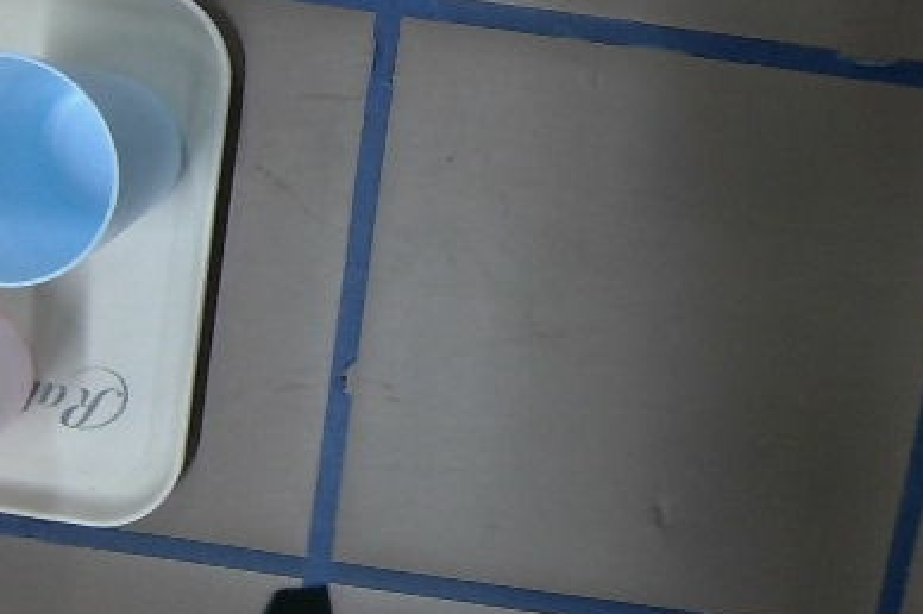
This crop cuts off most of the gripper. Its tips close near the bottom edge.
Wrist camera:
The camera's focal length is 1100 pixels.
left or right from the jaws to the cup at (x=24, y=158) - Left.
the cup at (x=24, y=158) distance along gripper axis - 262 mm.
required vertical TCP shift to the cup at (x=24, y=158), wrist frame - Up: 47 mm.
